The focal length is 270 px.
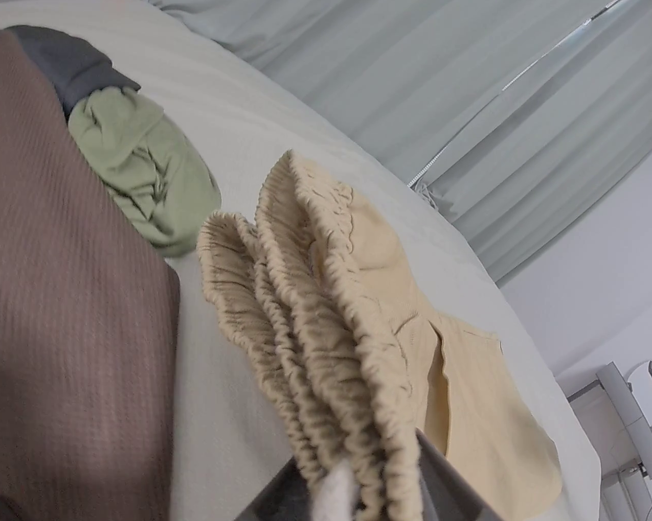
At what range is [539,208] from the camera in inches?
56.81

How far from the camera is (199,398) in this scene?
0.105 metres

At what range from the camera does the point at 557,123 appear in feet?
3.376

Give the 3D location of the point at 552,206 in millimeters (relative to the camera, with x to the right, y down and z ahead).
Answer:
(1533, -418, 1429)

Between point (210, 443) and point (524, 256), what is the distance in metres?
2.300

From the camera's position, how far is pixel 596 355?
1.370m

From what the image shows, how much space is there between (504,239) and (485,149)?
0.750 m

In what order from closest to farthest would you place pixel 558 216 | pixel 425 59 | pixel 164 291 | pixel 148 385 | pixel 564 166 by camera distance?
pixel 148 385 < pixel 164 291 < pixel 425 59 < pixel 564 166 < pixel 558 216

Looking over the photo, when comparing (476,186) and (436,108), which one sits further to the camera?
(476,186)

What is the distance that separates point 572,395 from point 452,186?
6.641 ft

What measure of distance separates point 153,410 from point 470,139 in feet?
4.809

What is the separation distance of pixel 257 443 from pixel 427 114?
51.19 inches

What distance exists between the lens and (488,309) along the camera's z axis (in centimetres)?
61.1

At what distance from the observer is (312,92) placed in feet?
3.208

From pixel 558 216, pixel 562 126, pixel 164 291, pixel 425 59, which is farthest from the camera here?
pixel 558 216

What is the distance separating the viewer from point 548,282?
1646 mm

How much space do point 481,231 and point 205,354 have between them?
5.992 ft

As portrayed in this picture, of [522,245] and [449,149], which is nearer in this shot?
[449,149]

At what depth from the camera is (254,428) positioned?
0.361 feet

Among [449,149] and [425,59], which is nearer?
[425,59]

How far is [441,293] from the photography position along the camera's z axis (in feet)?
1.345

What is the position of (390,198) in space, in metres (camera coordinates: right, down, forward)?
(0.165, -0.164, 0.677)

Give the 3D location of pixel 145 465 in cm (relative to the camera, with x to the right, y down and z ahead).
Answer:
(-6.5, 6.7, 6.6)
